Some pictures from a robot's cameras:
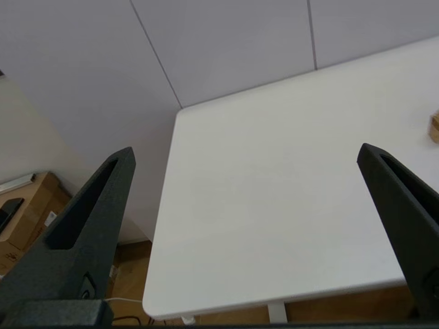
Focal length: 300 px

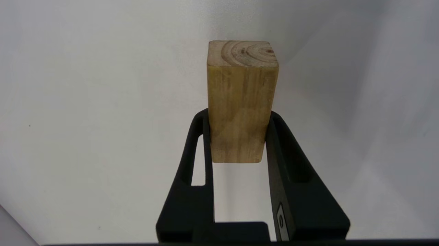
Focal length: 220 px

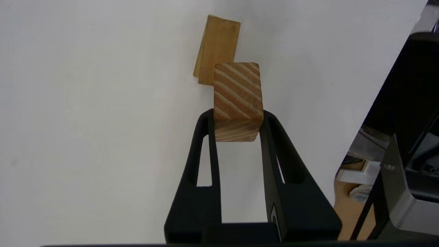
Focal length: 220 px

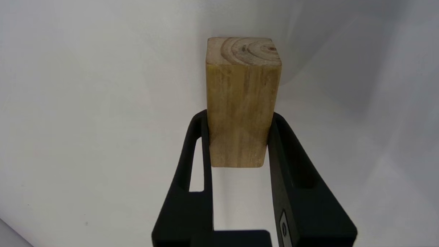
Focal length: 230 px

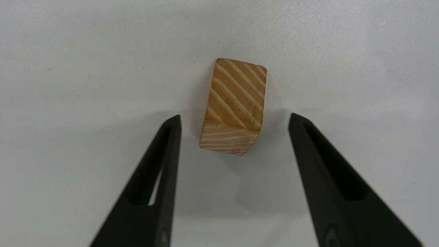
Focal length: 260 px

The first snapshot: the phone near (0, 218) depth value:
39.3 in
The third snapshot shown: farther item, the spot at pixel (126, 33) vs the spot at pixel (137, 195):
The spot at pixel (137, 195)
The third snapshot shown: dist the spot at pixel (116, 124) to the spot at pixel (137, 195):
4.1 in
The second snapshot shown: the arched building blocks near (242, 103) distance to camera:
3.9 in
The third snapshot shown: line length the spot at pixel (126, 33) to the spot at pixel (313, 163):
11.0 in
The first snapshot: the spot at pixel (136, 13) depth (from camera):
28.0 in
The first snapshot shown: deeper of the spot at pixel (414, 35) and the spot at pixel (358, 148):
The spot at pixel (414, 35)
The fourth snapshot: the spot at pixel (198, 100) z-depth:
5.6 in
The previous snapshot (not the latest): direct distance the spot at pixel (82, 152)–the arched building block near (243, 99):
6.6 in
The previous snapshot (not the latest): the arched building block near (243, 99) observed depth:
3.7 in
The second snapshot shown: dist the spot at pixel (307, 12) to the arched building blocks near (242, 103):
2.5 in
